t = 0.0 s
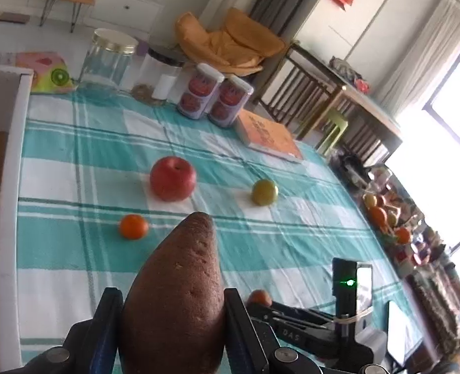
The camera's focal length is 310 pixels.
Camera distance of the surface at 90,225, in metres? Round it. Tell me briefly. It's about 0.34 m away.
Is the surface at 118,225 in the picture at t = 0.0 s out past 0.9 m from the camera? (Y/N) N
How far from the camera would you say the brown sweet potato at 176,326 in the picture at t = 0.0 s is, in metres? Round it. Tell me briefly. 0.09 m, roughly.
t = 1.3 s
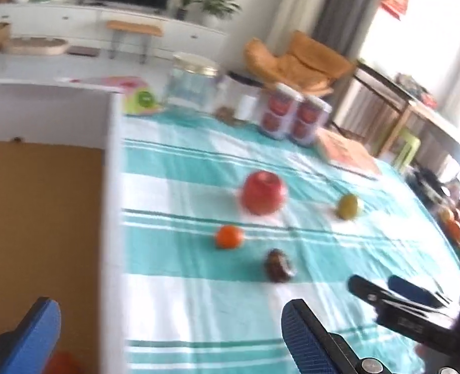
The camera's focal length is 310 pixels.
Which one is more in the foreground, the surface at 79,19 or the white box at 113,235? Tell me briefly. The white box at 113,235 is the nearer one.
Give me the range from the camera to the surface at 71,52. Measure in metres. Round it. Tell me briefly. 2.18 m.
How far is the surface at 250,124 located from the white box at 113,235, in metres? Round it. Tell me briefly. Looks like 0.57 m.
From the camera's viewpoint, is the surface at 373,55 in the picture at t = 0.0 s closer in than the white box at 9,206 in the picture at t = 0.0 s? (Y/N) N
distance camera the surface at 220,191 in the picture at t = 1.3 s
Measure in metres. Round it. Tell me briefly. About 0.47 m from the camera.
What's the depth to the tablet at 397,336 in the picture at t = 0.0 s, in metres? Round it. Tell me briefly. The depth is 0.55 m.
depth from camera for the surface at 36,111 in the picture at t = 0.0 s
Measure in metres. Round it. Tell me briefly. Maybe 0.43 m.
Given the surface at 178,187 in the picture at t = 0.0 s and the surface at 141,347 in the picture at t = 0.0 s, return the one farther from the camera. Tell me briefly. It's the surface at 178,187 in the picture at t = 0.0 s.
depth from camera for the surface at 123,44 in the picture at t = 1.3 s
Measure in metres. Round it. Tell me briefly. Somewhere near 2.45 m.
